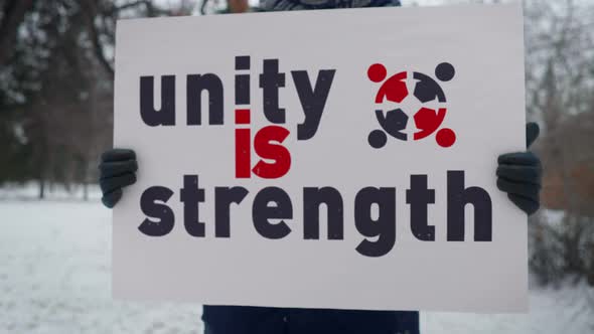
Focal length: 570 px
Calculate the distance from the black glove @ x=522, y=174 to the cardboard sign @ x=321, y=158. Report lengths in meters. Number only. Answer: 0.294
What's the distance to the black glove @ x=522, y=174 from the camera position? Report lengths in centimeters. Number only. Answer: 82.5
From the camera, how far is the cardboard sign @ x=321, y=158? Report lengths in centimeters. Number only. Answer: 88.1
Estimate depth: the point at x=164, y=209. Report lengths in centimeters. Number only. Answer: 90.2
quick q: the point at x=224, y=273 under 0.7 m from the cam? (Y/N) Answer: N
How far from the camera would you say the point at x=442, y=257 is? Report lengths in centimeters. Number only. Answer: 86.0
